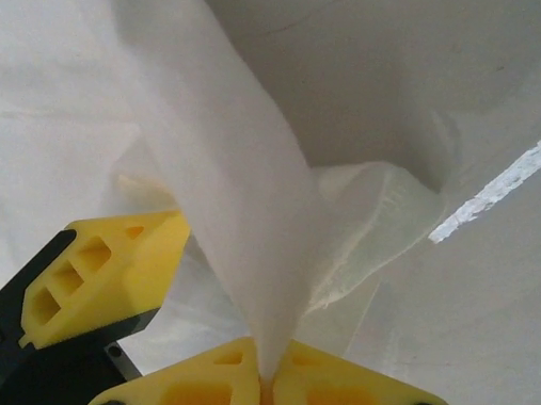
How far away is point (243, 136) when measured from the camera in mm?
141

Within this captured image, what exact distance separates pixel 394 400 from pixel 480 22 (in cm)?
8.2

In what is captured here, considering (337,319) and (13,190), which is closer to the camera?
(337,319)

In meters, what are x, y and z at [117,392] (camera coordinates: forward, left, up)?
(0.066, 0.025, -0.031)

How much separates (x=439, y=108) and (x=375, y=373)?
7.1 cm

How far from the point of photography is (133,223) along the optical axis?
13.7 centimetres

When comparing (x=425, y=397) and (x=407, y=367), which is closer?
(x=425, y=397)

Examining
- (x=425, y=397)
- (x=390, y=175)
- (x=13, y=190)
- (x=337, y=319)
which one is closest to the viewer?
(x=425, y=397)

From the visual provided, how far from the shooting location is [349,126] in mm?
125

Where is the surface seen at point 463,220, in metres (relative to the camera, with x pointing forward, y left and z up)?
(0.129, -0.059, -0.005)

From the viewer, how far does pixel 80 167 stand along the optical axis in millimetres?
198

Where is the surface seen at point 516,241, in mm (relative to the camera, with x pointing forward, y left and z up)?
(126, -74, -12)

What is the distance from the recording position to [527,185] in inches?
4.48

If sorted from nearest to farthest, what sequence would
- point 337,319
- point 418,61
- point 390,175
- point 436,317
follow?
point 418,61
point 390,175
point 436,317
point 337,319

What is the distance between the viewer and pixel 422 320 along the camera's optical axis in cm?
16.5

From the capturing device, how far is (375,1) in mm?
101

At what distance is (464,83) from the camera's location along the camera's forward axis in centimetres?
10.4

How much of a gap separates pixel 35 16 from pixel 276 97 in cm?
9.7

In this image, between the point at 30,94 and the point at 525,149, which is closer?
the point at 525,149

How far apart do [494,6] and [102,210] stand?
0.187m

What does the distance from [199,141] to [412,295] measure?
3.86 inches

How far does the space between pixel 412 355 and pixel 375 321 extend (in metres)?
0.024

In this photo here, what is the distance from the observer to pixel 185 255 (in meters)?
0.207
